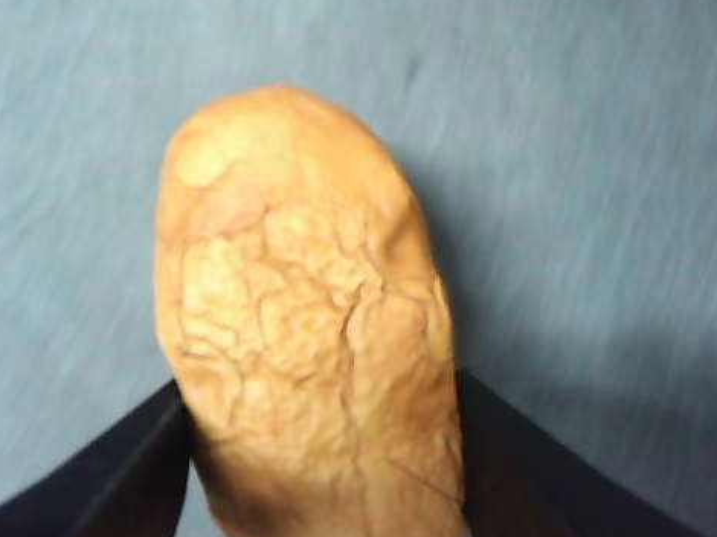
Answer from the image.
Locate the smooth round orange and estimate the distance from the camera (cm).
no smooth round orange visible
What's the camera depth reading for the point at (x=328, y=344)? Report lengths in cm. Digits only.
9.8
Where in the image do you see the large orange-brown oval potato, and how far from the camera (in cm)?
(x=310, y=325), 9.7 cm
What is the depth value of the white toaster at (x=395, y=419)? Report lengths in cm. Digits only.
white toaster not visible
